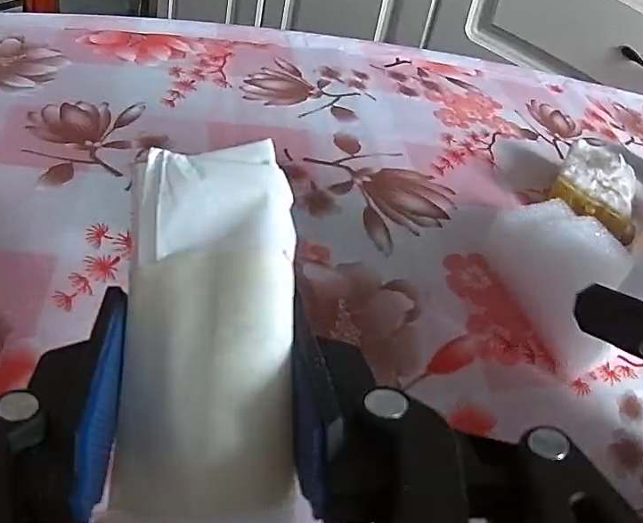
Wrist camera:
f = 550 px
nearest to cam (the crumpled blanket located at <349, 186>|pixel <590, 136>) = not in this picture
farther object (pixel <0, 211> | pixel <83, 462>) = pixel <0, 211>
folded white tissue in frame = yes
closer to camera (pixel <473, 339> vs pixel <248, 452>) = pixel <248, 452>
